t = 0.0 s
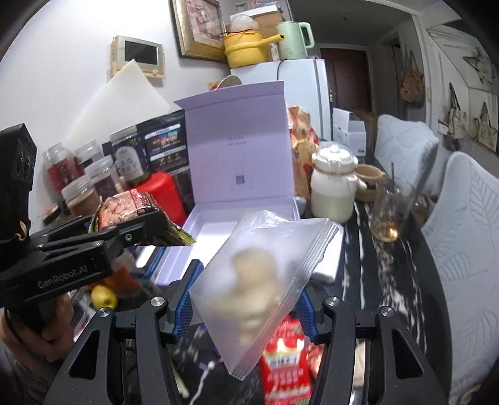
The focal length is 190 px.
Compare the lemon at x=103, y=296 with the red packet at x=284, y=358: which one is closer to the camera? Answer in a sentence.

It looks like the red packet is nearer.

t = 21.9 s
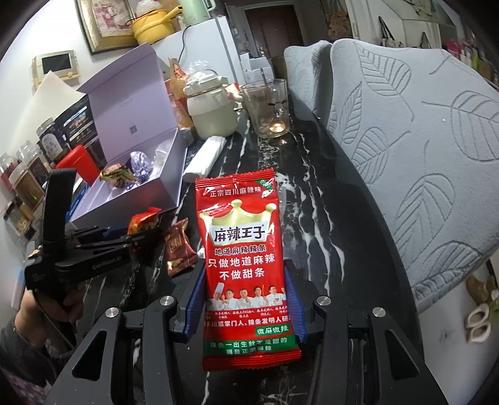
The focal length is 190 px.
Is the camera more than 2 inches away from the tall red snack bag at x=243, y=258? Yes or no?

Yes.

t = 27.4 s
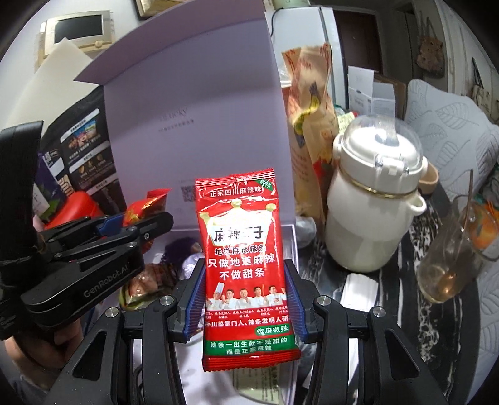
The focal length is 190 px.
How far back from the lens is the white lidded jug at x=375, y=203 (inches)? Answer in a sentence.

Its depth is about 5.0 inches.

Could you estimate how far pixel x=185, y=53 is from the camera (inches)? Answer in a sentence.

It's about 5.5 inches away.

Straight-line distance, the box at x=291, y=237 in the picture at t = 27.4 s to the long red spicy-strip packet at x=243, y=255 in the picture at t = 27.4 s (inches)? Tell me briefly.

Close to 3.8 inches.

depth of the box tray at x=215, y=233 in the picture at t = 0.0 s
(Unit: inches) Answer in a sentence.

The camera is 16.4 inches from the box tray at x=215, y=233 in the picture at t = 0.0 s.

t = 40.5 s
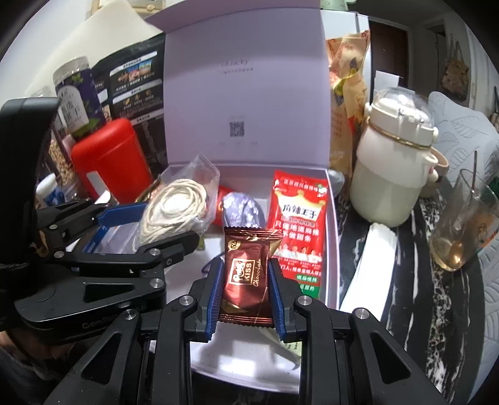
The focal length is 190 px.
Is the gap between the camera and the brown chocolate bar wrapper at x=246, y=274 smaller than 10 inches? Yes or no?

Yes.

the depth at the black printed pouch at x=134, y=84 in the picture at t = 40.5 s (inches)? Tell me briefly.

Somewhere near 8.2 inches.

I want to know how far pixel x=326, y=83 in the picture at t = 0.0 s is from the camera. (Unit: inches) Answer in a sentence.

It's roughly 29.2 inches from the lens.

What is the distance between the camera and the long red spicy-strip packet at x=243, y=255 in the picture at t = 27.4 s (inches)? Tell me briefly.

4.5 inches or so.

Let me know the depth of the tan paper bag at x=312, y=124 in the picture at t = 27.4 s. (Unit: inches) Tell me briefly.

5.8 inches, roughly.

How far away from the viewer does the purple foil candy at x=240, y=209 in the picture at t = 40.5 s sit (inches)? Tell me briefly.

Close to 7.4 inches.

